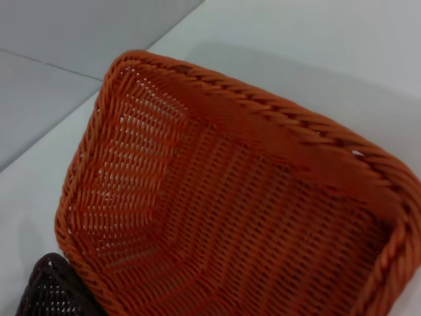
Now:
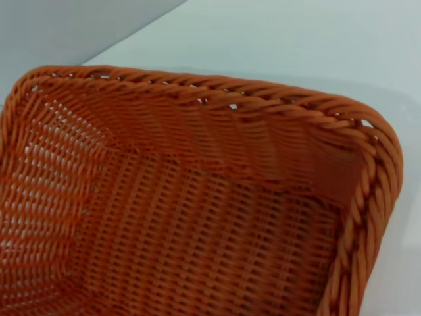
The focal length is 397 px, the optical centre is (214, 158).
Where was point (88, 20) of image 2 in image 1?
out of view
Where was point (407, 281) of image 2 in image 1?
out of view
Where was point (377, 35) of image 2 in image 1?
out of view
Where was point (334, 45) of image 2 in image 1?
out of view
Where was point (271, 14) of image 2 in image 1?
out of view
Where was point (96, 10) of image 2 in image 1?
out of view
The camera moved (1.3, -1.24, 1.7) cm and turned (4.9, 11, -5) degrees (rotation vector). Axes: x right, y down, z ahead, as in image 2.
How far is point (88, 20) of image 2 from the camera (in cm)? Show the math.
Same point in image 1: out of view, so can't triangulate
Depth by eye ~ 36.7 cm
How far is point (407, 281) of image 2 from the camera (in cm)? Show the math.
Same point in image 1: out of view, so can't triangulate
Depth by eye ~ 24.8 cm
